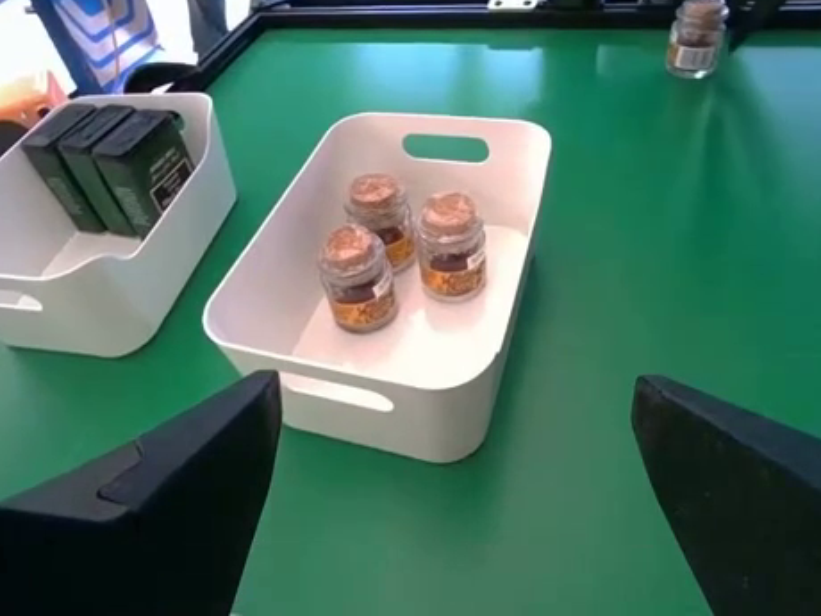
depth to the lid @ (450, 208) (mm):
330
the jar @ (356, 270) L/R of the gripper:
left
sideways move to the lid @ (450, 208) (mm):
right by 23
gripper lateral delta to the white tray @ (388, 390) (mm):
left by 12
TCP approach offset of the white tray @ (388, 390) (mm):
118
